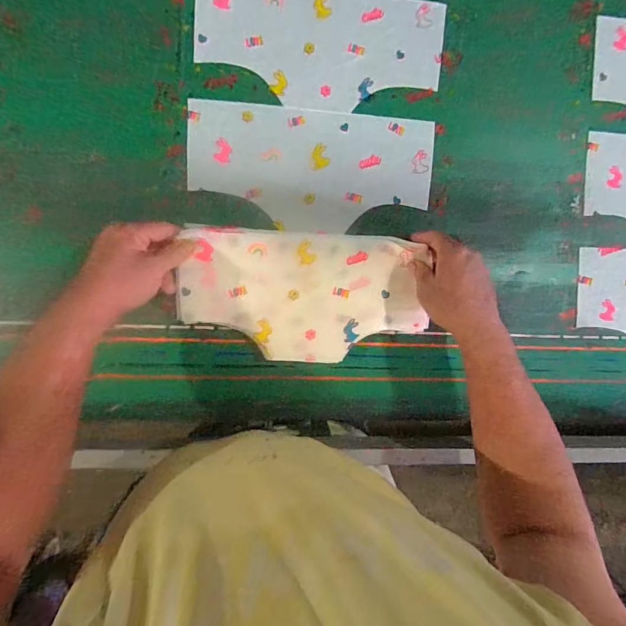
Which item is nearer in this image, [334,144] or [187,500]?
[187,500]

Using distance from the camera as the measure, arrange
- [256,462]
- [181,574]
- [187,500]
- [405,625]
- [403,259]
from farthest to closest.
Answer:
[403,259]
[256,462]
[187,500]
[181,574]
[405,625]

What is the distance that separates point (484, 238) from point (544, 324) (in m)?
0.147

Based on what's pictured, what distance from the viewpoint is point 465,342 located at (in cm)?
42.3

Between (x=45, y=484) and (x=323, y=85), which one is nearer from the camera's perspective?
(x=45, y=484)

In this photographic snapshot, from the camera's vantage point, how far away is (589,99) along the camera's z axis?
513 millimetres

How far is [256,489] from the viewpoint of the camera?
349 millimetres

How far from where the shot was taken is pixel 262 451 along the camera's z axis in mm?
403

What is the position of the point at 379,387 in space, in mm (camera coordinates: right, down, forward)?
(105, 112, 599)

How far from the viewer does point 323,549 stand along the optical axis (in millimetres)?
281

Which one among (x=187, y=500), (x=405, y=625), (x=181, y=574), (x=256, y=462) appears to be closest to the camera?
(x=405, y=625)

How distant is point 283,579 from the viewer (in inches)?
10.33

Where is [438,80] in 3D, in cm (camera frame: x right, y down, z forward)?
(16.8, -30.4, 51.3)

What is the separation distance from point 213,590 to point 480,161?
1.762 ft

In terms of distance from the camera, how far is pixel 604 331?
0.524 meters

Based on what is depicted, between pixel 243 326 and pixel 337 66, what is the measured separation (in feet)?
1.149

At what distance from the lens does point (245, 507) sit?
331 millimetres

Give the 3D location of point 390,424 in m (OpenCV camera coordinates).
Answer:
(0.119, 0.166, 0.590)

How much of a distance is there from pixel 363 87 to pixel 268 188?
17.8 cm

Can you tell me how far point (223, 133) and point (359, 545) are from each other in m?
0.477

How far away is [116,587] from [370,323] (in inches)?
13.75

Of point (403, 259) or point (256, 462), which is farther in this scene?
point (403, 259)

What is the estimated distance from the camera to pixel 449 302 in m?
0.429
